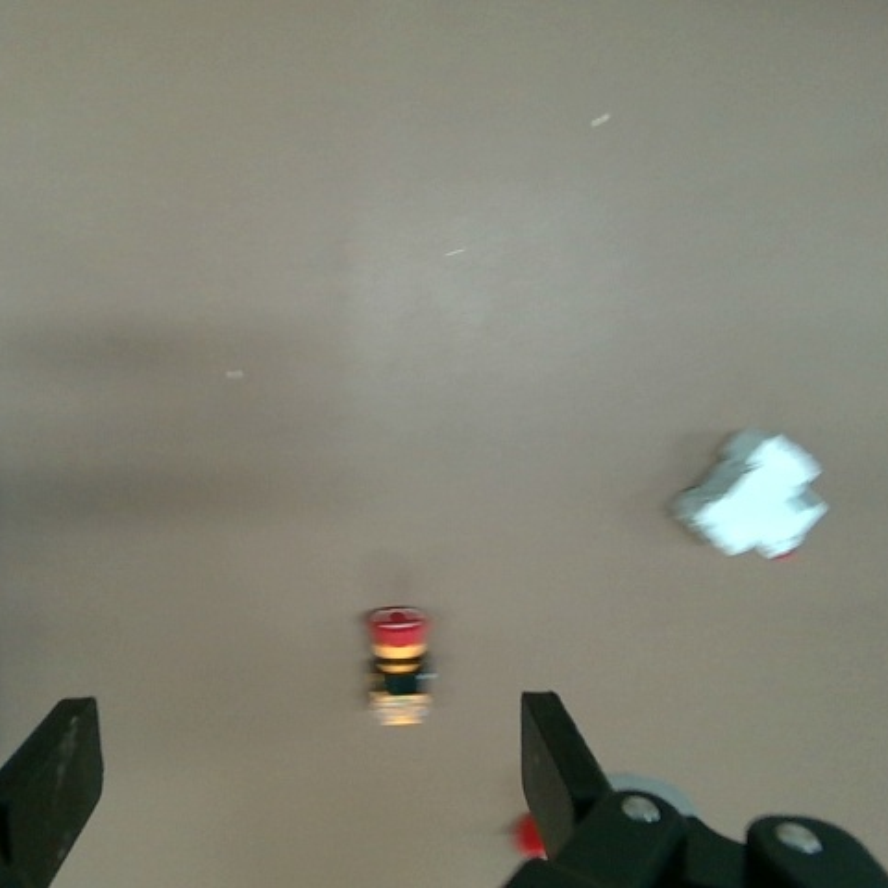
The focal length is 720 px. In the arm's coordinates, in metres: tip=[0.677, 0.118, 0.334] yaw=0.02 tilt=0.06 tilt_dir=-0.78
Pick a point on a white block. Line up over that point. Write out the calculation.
White block: at (752, 496)
Where the gripper would land: (316, 456)
Offset right in the image ~ 0.295 m
Offset up in the image ~ -0.029 m
Image right, in the arm's axes = (cos(yaw), sin(yaw)) = (cos(0.02), sin(0.02)) = (1.000, 0.020)
Image up, in the arm's axes = (-sin(yaw), cos(yaw)) = (-0.020, 1.000)
Move = offset right * image right + offset up * image up = 0.295 * (1.000, 0.020) + (-0.029) * (-0.020, 1.000) = (0.296, -0.023) m
Target = tip + move = (0.677, 0.118) + (0.296, -0.023) = (0.973, 0.095) m
Length of the move = sqrt(0.296**2 + (-0.023)**2) = 0.297 m
Lined up already (within 0.02 m)? 0.297 >= 0.02, so no
